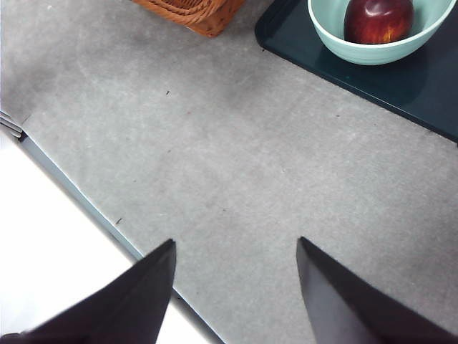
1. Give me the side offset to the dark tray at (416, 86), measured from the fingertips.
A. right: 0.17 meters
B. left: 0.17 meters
A
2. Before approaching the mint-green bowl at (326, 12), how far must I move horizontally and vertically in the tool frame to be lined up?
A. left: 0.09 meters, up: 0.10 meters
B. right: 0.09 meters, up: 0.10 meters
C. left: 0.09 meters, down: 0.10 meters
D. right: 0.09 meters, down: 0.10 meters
B
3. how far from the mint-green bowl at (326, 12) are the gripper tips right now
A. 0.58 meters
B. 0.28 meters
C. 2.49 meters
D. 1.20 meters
B
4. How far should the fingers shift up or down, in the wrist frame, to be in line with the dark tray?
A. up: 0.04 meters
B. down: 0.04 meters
A
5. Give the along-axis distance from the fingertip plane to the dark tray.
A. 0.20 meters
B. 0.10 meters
A
